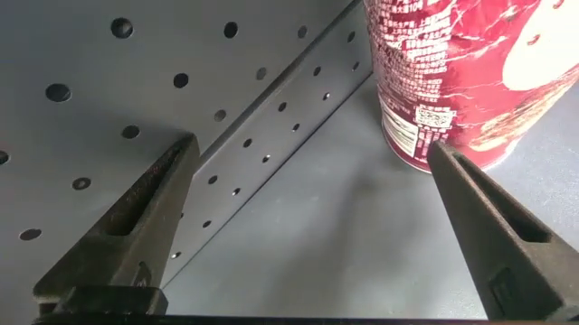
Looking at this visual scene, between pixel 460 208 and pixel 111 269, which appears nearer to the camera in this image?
pixel 111 269

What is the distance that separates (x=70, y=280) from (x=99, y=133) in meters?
0.057

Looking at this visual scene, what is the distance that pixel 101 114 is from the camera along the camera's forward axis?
0.101 metres

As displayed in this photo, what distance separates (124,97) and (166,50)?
0.073 ft

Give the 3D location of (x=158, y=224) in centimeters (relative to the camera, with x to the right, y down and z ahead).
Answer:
(-4.0, 1.8, 9.0)

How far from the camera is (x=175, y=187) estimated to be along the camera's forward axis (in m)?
0.104

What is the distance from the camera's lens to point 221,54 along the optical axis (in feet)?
0.386

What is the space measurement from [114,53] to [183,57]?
0.076 ft

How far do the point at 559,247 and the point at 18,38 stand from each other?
0.483 feet

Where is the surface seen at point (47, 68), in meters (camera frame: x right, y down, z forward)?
(-0.068, -0.028, 0.082)

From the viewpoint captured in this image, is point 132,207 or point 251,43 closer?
point 132,207

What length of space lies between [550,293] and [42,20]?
0.454 feet

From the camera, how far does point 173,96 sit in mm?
115

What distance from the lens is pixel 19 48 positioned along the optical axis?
7.6 centimetres

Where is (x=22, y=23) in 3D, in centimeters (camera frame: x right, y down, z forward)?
(-6.6, -3.6, 7.3)

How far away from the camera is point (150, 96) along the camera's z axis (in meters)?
0.109

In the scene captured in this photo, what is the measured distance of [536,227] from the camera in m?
0.081

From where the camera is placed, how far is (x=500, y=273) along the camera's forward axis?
8.1 centimetres

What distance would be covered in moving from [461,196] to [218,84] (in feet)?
0.339

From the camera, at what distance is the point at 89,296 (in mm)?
61
